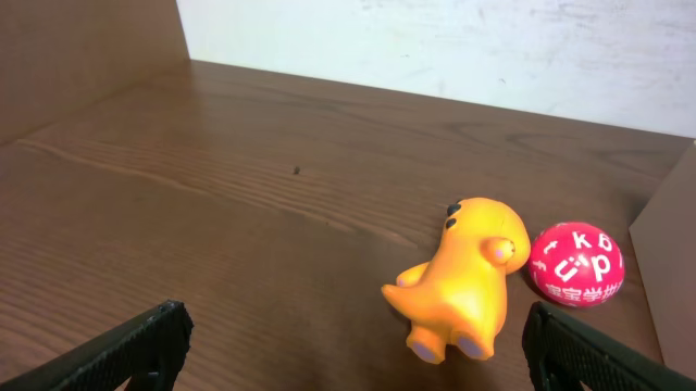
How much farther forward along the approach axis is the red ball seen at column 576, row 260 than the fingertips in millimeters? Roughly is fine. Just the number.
130
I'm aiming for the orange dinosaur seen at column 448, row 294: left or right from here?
right
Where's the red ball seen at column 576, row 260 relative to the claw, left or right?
right
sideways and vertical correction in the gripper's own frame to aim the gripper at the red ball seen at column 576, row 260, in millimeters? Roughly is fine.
right: 158 / down: 76
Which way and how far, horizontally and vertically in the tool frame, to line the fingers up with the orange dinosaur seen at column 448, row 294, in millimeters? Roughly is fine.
right: 58 / down: 73
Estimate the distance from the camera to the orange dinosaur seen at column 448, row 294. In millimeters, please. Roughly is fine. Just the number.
210
